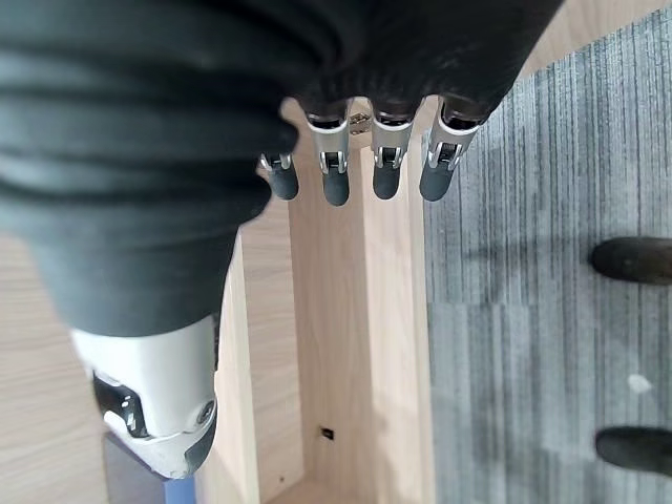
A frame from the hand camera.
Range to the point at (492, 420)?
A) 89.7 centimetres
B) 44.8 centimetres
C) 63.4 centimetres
C) 63.4 centimetres
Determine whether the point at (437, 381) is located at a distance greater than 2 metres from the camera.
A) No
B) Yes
A) No
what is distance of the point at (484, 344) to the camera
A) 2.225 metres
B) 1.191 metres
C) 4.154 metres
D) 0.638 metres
D) 0.638 metres
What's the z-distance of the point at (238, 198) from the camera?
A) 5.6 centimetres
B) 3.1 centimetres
A) 5.6 centimetres
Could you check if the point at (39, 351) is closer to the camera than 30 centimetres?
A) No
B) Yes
A) No
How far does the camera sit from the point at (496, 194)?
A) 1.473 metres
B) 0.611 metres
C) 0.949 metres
B) 0.611 metres
